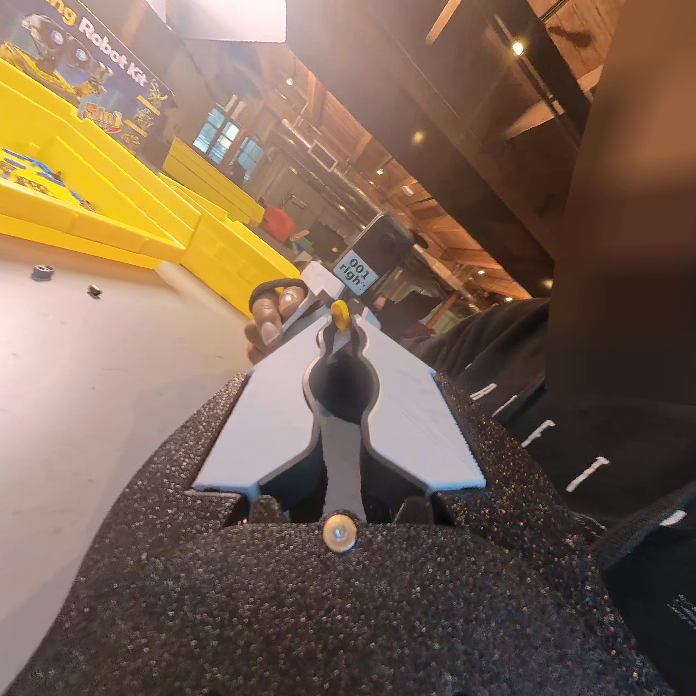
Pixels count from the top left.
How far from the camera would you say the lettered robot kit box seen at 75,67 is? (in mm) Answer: ~433 mm
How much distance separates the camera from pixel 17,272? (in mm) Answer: ~236 mm
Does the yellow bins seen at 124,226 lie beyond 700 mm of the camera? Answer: No
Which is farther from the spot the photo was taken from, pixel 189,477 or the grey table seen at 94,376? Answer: The grey table seen at 94,376
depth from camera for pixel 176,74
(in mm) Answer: ~567 mm
